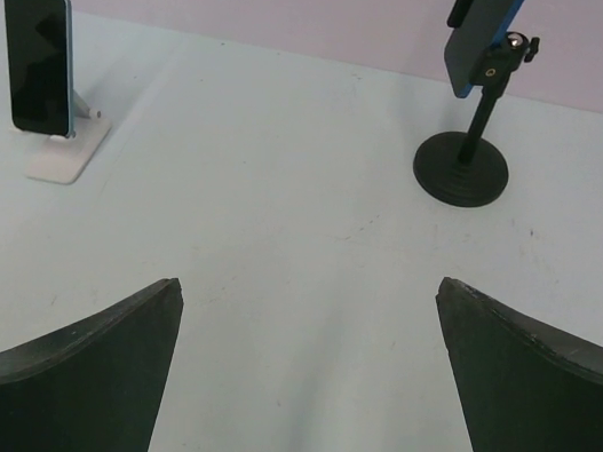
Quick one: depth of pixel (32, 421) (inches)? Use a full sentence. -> From the viewpoint of this photo, pixel (32, 421) is 2.8 inches away.
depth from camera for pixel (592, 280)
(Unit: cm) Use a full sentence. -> From where the picture was taken, pixel (592, 280) is about 44.4 centimetres away.
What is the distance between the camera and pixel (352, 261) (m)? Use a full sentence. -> The camera sees pixel (352, 261) at a depth of 0.460 metres.
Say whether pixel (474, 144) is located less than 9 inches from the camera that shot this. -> no
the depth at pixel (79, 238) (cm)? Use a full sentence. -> Measured from the camera, pixel (79, 238) is 48.0 centimetres away.
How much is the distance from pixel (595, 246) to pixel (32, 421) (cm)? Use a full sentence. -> A string stretched from pixel (595, 246) to pixel (32, 421) would measure 53.5 centimetres.
